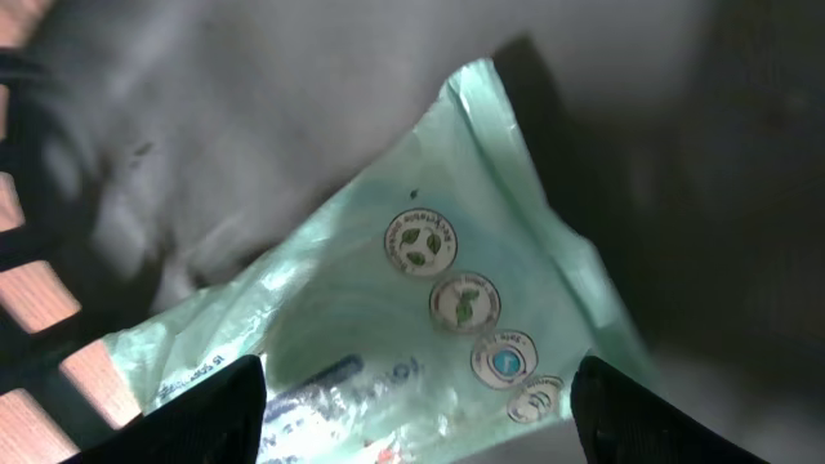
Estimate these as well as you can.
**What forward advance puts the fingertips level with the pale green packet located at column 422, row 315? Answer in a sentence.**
Ignoring sideways offset, the pale green packet located at column 422, row 315 is ahead of the fingertips along the approach axis by 0.4 in.

